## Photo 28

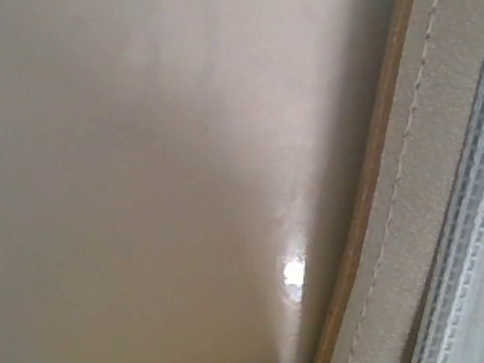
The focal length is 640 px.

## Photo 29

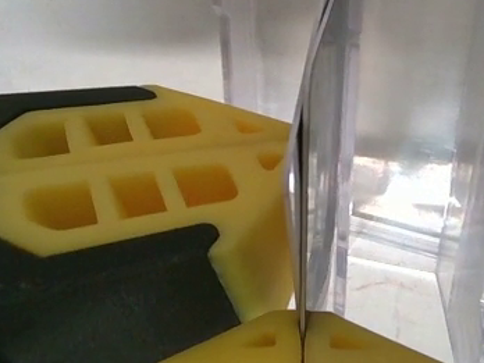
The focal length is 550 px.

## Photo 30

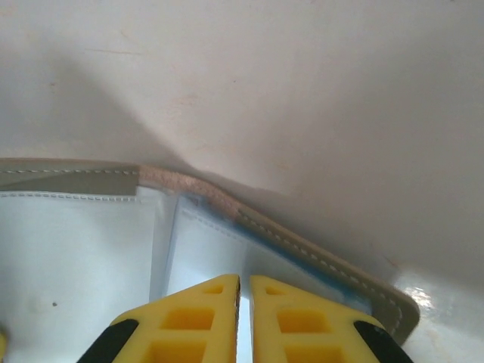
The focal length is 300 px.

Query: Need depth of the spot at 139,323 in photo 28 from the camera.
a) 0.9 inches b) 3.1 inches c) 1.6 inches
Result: b
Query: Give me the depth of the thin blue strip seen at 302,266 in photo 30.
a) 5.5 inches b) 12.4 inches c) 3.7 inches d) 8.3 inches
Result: c
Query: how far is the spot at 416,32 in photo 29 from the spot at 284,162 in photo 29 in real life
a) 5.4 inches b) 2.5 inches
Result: b
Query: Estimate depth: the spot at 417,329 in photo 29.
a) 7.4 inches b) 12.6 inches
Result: a
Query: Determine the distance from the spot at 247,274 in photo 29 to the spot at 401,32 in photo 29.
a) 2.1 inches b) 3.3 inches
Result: b
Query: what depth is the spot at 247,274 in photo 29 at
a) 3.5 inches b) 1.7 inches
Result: a
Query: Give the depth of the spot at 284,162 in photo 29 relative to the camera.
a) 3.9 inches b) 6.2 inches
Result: a
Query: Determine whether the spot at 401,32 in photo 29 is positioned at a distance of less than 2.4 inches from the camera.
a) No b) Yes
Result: a
